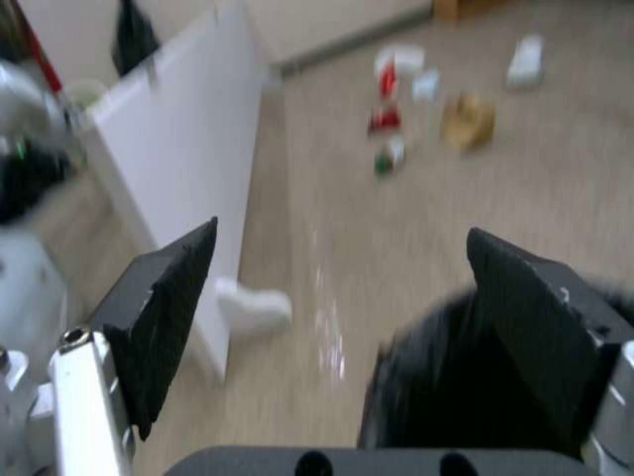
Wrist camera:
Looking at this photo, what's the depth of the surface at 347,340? The depth is 62.0 cm.
